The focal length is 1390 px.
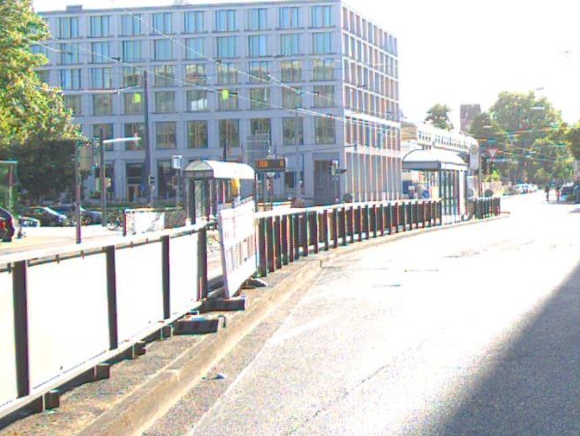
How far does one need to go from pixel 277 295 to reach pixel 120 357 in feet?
23.0

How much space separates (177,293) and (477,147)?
56.9 metres

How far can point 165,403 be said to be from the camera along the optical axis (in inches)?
388

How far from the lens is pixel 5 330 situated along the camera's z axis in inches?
322

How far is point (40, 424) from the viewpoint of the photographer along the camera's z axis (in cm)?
833

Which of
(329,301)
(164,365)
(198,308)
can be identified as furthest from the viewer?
(329,301)

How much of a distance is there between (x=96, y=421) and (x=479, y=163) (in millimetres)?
62422

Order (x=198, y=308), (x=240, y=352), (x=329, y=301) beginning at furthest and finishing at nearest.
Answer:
(x=329, y=301) > (x=198, y=308) > (x=240, y=352)

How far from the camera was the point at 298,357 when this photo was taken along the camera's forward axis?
1294 centimetres

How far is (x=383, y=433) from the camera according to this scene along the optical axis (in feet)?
29.2

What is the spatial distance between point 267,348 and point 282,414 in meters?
3.91

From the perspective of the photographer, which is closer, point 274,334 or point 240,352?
point 240,352

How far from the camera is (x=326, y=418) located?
31.3ft

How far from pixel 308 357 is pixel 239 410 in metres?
2.91

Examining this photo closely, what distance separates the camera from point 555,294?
61.7ft

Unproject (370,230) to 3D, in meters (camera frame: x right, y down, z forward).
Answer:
(2.37, 0.37, 41.42)

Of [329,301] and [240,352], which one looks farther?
[329,301]

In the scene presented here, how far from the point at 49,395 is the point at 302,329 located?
21.5 ft

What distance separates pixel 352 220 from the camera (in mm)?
38547

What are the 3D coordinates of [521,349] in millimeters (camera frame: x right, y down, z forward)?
(2189, 1190, 13052)

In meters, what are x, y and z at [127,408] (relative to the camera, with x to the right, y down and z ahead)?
(-0.97, 1.11, 8.74)

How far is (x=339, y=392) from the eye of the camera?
35.1 feet
